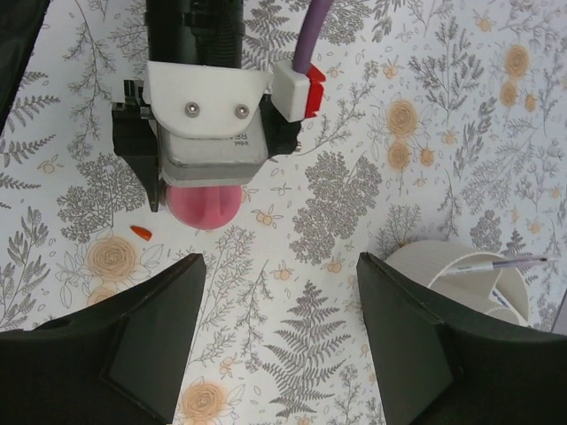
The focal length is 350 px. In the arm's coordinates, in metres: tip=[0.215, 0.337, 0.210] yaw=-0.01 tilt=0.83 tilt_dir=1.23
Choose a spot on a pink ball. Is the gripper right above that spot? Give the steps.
Pink ball: at (205, 208)
Spot straight below the gripper: (215, 217)
Gap right in the picture ≈ -0.021 m
Gap up in the picture ≈ 0.017 m
Picture right, in the arm's axes = (cos(yaw), sin(yaw)) = (cos(-0.01), sin(-0.01)) = (1.000, -0.010)
Picture up, in the arm's axes = (-sin(yaw), cos(yaw)) = (0.010, 1.000)
Move = gap right · picture right + gap up · picture up = -0.021 · (1.000, -0.010) + 0.017 · (0.010, 1.000) = (-0.021, 0.017) m
Target = tip + move = (0.215, 0.337) + (-0.021, 0.017) = (0.194, 0.354) m
Distance to move = √((-0.021)² + 0.017²) = 0.027 m
Lined up (within 0.02 m)? 0.027 ≥ 0.02, so no
